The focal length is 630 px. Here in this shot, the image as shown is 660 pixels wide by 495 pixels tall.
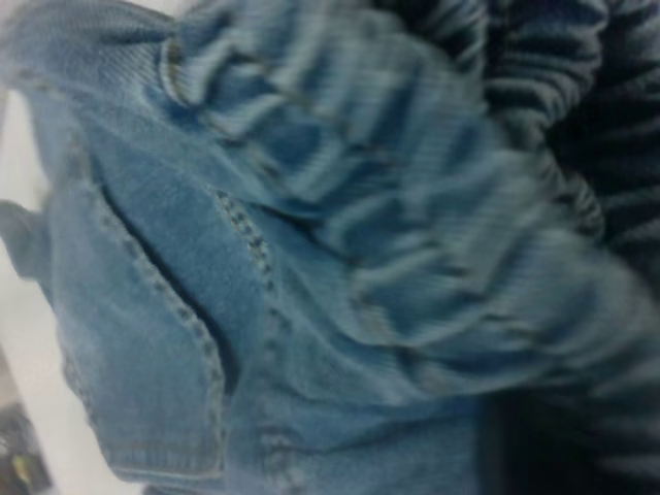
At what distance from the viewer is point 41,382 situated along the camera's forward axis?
25.63 inches

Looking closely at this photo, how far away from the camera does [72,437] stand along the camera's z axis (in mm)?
605

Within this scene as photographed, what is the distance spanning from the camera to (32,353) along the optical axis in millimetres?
654

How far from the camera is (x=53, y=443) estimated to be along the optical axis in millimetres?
696

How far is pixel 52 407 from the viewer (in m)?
0.643

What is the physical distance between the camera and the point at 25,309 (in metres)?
0.635
